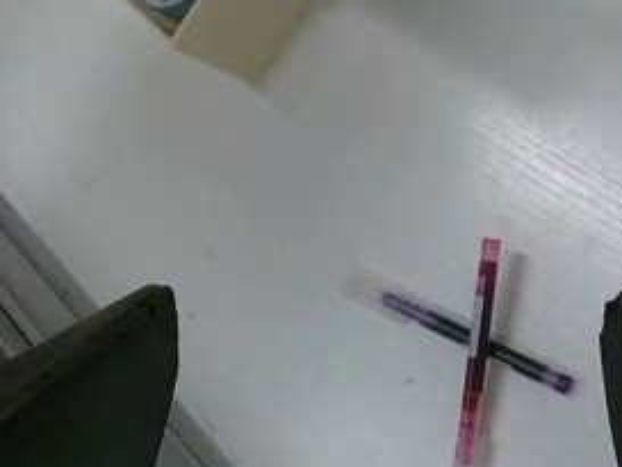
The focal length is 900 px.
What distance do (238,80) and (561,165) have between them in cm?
23.4

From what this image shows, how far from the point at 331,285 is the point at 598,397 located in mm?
166

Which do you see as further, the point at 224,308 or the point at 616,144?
the point at 224,308

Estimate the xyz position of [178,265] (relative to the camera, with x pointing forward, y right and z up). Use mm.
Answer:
(585, -83, -20)

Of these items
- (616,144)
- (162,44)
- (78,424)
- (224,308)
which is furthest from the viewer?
(162,44)

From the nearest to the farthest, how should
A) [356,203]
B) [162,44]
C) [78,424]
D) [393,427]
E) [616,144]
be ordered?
[78,424] < [616,144] < [393,427] < [356,203] < [162,44]

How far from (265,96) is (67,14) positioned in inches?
8.86

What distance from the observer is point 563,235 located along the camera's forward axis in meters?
0.432

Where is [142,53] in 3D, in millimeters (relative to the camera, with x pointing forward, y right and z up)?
(646, -118, 128)

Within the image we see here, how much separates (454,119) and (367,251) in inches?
3.45

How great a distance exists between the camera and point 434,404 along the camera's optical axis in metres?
0.459

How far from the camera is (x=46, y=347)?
0.120 meters

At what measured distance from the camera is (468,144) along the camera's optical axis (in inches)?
18.66

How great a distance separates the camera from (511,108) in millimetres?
462

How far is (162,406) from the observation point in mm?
148

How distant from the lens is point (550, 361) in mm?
426

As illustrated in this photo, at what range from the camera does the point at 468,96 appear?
0.479 m

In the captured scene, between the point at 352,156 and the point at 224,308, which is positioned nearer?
the point at 352,156

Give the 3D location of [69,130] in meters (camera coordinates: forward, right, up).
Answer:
(0.677, -0.175, 0.076)

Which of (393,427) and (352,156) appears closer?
(393,427)

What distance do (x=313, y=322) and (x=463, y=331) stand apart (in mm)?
97

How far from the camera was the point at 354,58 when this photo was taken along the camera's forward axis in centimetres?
53.1

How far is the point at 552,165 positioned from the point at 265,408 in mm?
215
